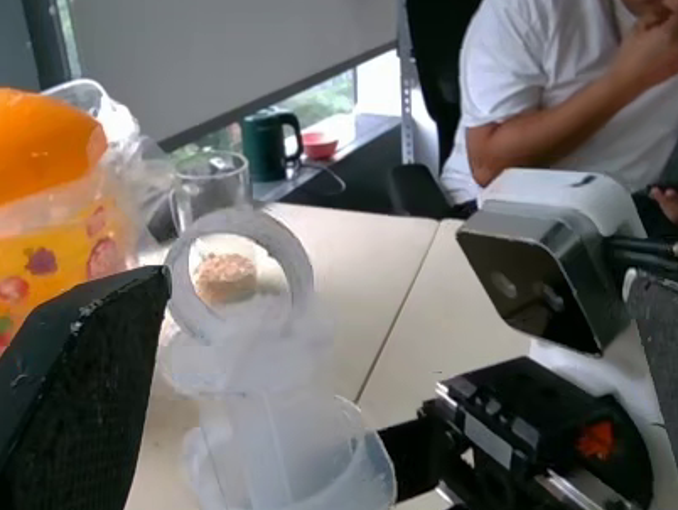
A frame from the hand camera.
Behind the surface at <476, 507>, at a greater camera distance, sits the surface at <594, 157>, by 85 cm.
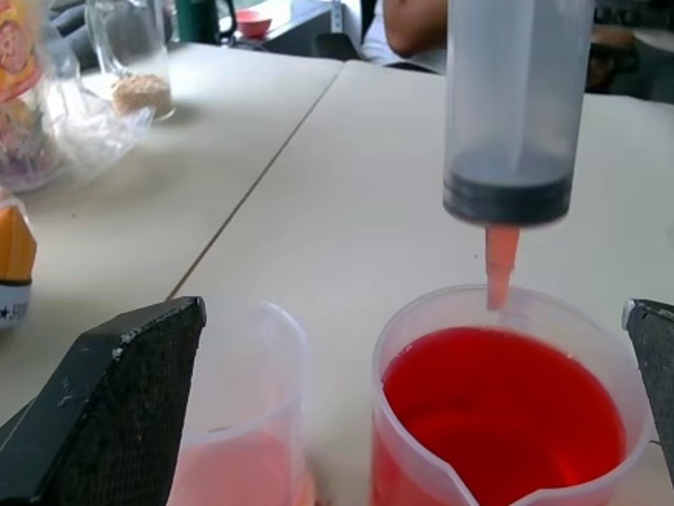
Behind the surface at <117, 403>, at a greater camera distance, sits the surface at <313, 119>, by 53 cm.
